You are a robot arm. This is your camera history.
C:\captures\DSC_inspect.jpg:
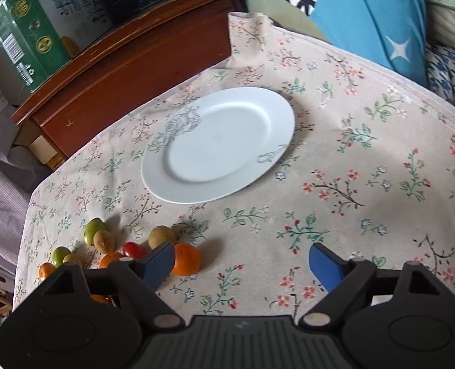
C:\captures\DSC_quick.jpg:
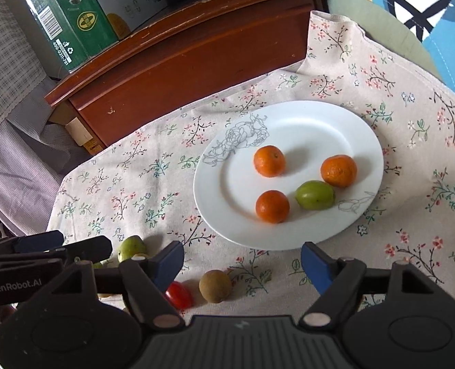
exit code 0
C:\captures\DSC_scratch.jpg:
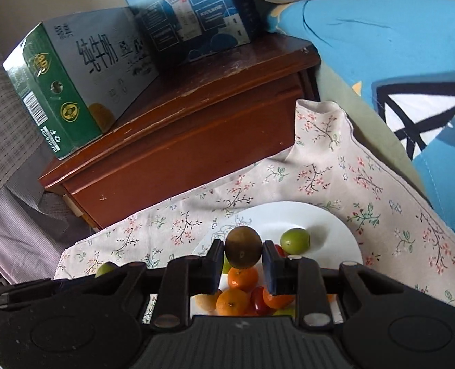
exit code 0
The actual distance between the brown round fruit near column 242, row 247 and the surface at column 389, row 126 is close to 6.0 in.
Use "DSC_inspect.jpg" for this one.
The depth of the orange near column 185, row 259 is 8.3 in.
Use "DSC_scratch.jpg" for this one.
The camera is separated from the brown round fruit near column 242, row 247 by 5.4 in.
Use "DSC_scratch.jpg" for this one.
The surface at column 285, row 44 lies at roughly 12.9 in from the camera.
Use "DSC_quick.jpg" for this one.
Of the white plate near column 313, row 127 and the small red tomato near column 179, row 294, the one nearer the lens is the small red tomato.
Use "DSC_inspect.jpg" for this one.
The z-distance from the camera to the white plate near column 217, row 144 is 12.5 in.
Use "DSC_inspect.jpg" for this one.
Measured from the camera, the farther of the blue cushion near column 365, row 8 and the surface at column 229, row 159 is the surface at column 229, row 159.
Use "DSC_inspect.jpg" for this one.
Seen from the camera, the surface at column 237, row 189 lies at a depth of 9.8 in.
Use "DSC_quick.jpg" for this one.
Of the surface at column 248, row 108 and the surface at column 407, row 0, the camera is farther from the surface at column 248, row 108.
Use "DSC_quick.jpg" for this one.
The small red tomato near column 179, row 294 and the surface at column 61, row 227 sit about 11.8 in from each other.
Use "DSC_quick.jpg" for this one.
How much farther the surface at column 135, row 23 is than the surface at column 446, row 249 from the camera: 7.8 in.
